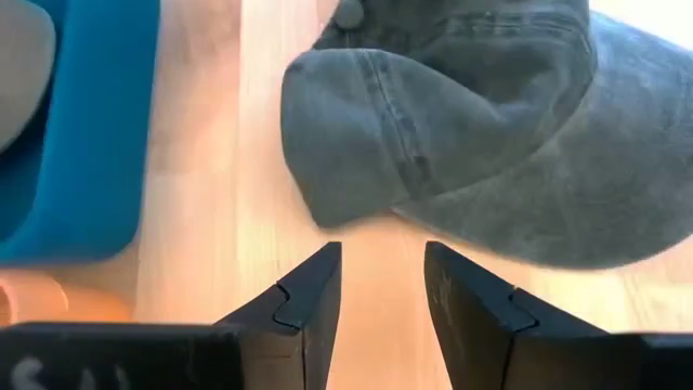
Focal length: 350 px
TCP to the fabric top button seen at (352, 20) along tool axis: 11.3 cm.
hand-cam up/down offset from the tool axis to the fabric top button seen at (352, 20): Up 8.2 cm.
end effector aim correction toward the grey hat seen at (487, 115): Right 5.1 cm, up 3.7 cm.
shift to point the jaws at the tan hat seen at (27, 31): Left 17.1 cm, up 7.5 cm.
sideways offset of the fabric top button seen at (352, 20) from fingertips: Left 0.9 cm.
the grey hat seen at (487, 115) forward offset from the jaw tips along the approach axis: 6.3 cm.
